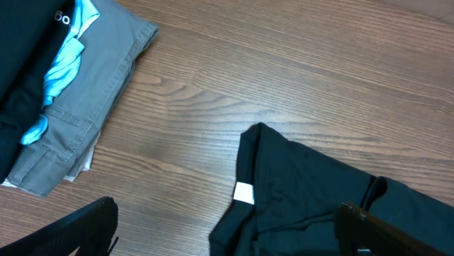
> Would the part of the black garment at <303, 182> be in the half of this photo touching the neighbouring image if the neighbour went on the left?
no
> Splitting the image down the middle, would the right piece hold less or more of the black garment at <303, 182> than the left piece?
more
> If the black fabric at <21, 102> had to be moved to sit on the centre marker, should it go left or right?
right
